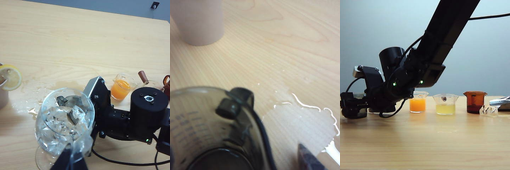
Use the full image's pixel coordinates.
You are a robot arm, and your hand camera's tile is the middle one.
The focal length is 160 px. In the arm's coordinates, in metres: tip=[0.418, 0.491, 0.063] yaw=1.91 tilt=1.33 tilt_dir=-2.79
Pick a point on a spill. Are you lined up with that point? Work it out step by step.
Spill: at (303, 120)
Where the gripper would land if lowered vertically: (237, 157)
Offset right in the picture ≈ 0.049 m
Offset up in the picture ≈ 0.025 m
Picture right, in the arm's axes = (cos(yaw), sin(yaw)) = (cos(1.91), sin(1.91)) = (-0.333, 0.943)
Picture up, in the arm's axes = (-sin(yaw), cos(yaw)) = (-0.943, -0.333)
Move = offset right × picture right + offset up × picture up = 0.049 × (-0.333, 0.943) + 0.025 × (-0.943, -0.333) = (-0.040, 0.038) m
New position = tip + move = (0.418, 0.491) + (-0.040, 0.038) = (0.378, 0.529) m
Length of the move = √((-0.040)² + 0.038²) = 0.055 m
Lined up (within 0.02 m)? 0.055 ≥ 0.02, so no
